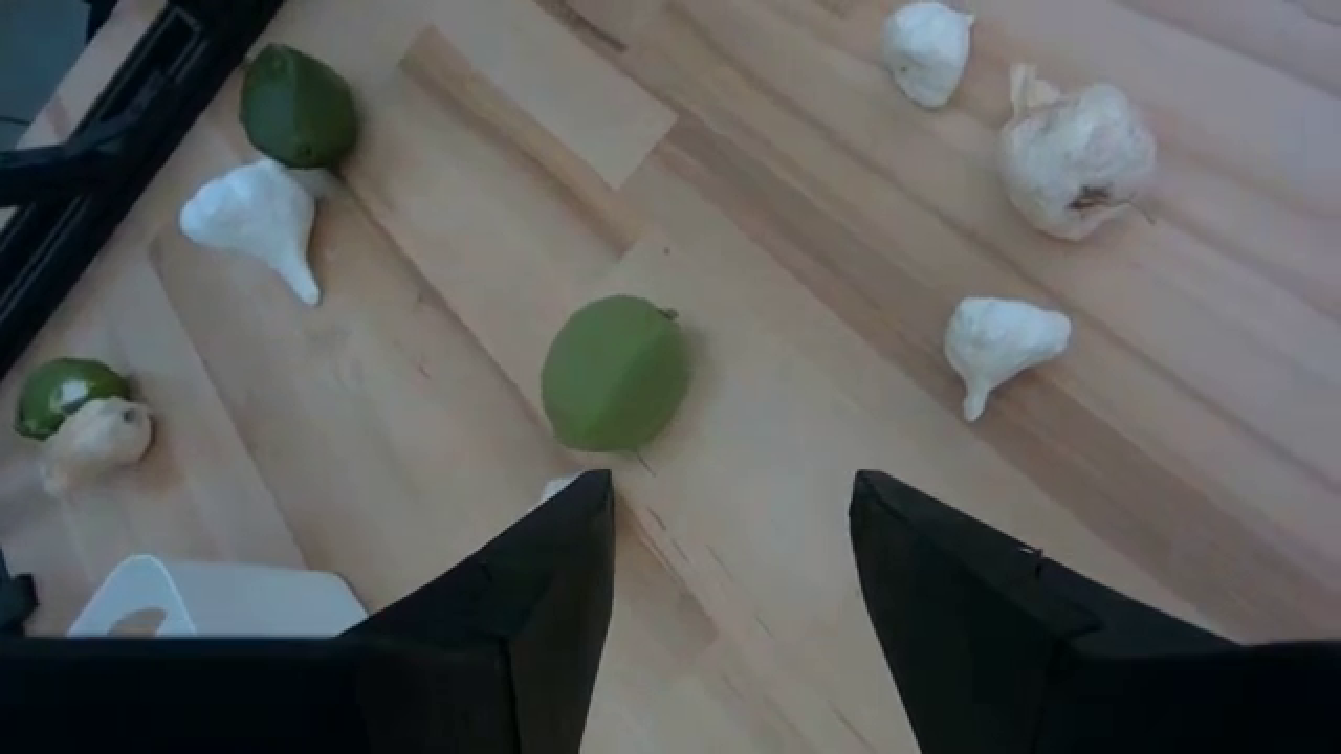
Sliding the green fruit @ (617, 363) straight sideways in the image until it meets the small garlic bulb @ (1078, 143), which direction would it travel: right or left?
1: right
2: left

1

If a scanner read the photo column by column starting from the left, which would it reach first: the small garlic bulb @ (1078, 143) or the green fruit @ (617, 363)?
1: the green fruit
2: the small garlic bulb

1

